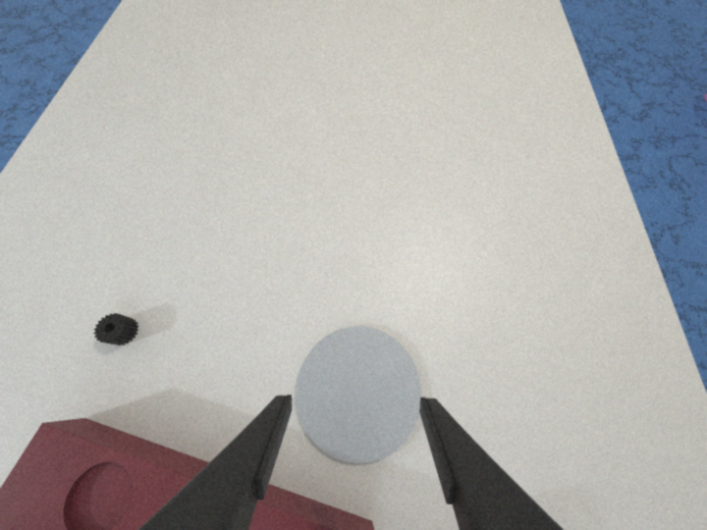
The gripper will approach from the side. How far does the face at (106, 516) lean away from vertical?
90°
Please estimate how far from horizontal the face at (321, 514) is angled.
90°
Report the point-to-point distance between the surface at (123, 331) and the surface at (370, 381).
18.3 cm
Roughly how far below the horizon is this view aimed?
67°
